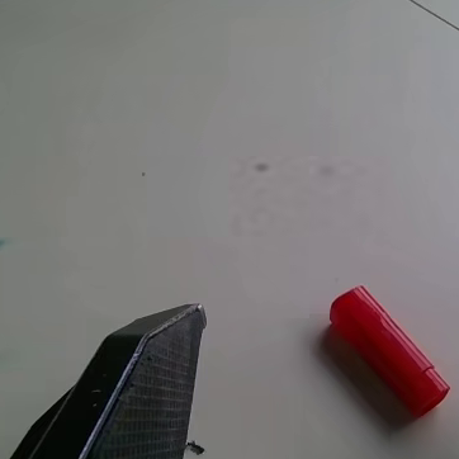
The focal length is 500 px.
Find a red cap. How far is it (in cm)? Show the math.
Pixel: (358, 317)
Edge pixels: (339, 296), (435, 404)
Span in the image = √((435 - 339)² + (404 - 296)²) = 144 px
Physical span ≈ 3.4 cm
Distance from the camera = focal length · physical span / span in the image = 500 · 3.4 / 144 = 11.8 cm
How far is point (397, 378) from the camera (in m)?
0.117
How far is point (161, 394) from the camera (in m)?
0.077
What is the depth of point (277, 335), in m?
0.133
